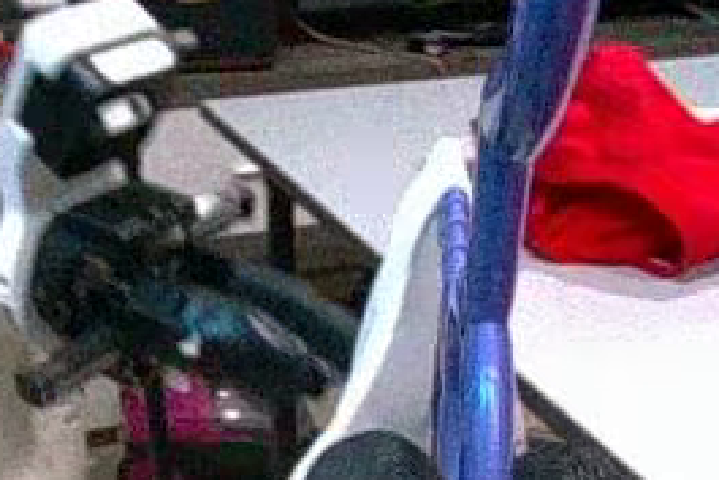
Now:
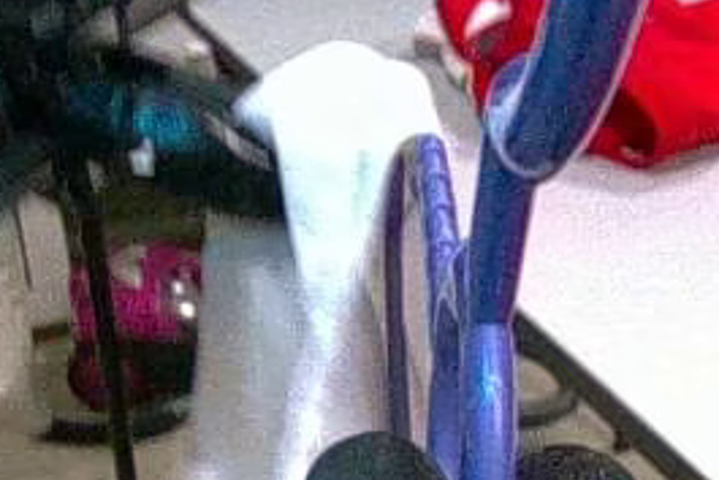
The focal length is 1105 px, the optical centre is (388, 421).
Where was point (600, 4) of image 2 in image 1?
moved
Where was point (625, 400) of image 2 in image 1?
out of view
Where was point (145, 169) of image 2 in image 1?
moved
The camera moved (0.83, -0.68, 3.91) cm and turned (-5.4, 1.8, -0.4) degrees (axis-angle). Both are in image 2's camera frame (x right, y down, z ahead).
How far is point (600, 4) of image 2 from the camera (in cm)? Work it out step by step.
Same point in image 1: it moved, so can't triangulate
Estimated depth ≈ 6.1 cm
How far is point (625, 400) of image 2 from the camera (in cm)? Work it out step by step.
Same point in image 1: out of view, so can't triangulate
Estimated depth ≈ 46.7 cm
